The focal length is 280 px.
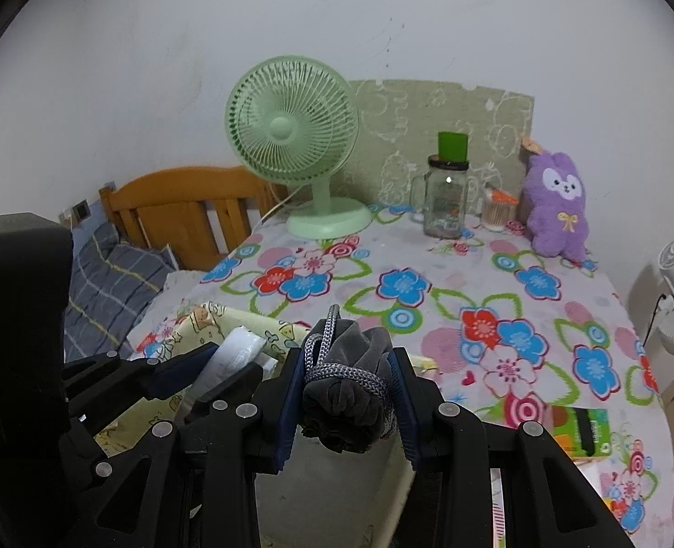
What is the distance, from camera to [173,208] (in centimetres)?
81.8

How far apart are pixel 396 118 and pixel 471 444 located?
0.60 m

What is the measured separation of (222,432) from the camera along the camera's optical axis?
64mm

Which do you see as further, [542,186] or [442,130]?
[442,130]

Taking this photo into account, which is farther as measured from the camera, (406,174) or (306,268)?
(406,174)

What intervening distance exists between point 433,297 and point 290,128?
31.0 cm

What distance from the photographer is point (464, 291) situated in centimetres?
36.4

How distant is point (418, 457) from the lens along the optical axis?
6.2cm

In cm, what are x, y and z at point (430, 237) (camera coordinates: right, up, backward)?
(16.9, 6.8, -49.6)

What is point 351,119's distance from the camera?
373mm

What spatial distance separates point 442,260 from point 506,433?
0.39 m

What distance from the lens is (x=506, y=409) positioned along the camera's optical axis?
0.701ft

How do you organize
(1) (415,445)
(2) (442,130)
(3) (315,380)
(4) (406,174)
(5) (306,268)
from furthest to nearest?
(4) (406,174)
(2) (442,130)
(5) (306,268)
(3) (315,380)
(1) (415,445)

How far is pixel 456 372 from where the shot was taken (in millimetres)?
261

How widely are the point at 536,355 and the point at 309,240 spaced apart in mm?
415

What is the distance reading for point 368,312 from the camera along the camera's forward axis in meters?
0.35

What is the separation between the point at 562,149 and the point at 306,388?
65.4 centimetres

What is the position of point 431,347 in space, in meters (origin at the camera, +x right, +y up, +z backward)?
(0.104, -0.080, -0.292)

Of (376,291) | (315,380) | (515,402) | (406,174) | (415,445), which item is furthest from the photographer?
(406,174)

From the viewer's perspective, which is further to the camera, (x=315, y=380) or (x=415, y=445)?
(x=315, y=380)

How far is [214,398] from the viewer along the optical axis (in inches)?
4.46

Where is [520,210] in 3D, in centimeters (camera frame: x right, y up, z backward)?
(40.4, 14.4, -52.3)

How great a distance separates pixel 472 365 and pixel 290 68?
45.1 centimetres
